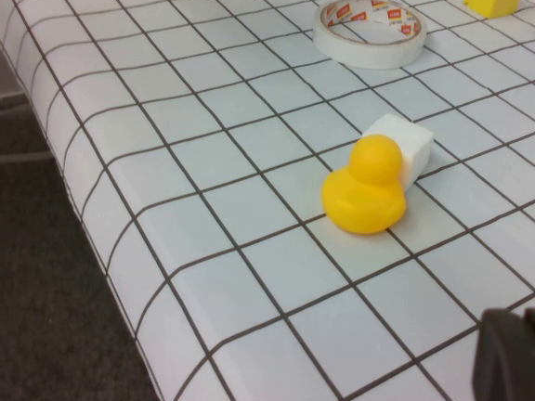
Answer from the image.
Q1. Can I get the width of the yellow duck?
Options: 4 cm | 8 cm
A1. 4 cm

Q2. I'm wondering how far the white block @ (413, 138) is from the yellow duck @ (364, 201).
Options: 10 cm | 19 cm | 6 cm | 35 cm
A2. 6 cm

